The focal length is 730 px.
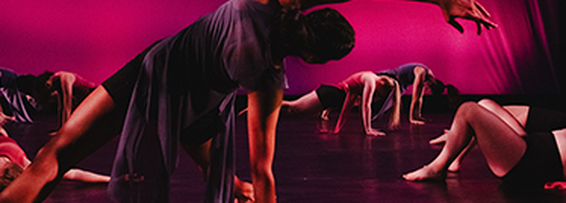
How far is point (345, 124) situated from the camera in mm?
7061

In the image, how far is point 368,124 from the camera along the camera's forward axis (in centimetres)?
601

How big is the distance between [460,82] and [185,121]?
24.3 ft

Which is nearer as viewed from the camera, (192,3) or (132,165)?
(132,165)

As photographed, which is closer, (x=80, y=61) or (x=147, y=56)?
(x=147, y=56)

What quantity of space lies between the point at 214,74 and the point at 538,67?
7.94m

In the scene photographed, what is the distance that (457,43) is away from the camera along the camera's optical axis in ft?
29.5

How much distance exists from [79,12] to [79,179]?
215 inches

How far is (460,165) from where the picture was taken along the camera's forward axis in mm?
3941

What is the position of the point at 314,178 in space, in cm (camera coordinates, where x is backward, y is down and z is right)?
(-354, 37, 15)

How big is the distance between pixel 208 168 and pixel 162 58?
1.82 ft

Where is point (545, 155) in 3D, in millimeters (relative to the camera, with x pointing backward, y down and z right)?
(-3147, 224, 1092)

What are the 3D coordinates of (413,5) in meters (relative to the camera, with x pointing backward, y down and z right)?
(-9.02, -1.17, 1.59)

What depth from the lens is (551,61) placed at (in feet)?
30.2

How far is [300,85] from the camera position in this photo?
28.5 ft

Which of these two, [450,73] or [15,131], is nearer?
[15,131]

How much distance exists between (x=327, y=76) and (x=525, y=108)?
5063mm

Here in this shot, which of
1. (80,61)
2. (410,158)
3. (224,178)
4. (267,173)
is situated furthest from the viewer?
(80,61)

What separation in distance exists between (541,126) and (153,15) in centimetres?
559

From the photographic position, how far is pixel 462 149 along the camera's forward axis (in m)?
3.35

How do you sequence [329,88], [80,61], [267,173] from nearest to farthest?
[267,173] → [329,88] → [80,61]

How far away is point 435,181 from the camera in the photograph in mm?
3423

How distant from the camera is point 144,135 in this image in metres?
1.99
